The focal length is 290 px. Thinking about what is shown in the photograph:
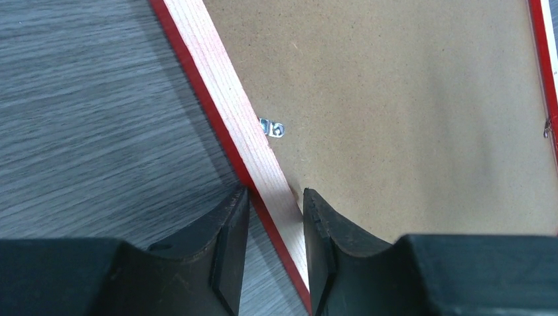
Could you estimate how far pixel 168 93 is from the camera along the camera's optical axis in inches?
5.21

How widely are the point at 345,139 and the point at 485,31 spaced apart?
17.5 centimetres

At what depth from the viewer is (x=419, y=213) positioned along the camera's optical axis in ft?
0.672

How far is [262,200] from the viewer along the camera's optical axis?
142 mm

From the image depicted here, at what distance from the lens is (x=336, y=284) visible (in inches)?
2.31

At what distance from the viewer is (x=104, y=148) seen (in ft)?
0.398

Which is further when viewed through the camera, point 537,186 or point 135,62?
point 537,186

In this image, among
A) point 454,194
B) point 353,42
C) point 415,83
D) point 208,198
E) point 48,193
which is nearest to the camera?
point 48,193

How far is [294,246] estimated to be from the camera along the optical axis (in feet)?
0.498

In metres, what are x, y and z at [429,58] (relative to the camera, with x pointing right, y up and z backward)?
(0.108, 0.071, -0.203)

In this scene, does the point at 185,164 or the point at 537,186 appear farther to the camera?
the point at 537,186

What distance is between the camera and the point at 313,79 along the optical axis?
0.159m

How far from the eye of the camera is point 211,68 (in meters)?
0.125

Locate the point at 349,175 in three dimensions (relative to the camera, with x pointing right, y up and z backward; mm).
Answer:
(43, -11, -174)

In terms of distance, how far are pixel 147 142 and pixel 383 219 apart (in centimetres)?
14.9

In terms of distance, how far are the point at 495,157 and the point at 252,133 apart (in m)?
0.235

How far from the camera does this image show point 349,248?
0.070m

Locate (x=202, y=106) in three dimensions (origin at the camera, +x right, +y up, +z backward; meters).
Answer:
(-0.037, 0.025, -0.139)

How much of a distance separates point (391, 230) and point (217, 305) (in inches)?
5.92

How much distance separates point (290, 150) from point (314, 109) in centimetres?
2.7

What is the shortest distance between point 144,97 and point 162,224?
59 mm

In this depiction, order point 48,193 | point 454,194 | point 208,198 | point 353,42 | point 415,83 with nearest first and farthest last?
point 48,193
point 208,198
point 353,42
point 415,83
point 454,194

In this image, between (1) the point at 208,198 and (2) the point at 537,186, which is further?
(2) the point at 537,186
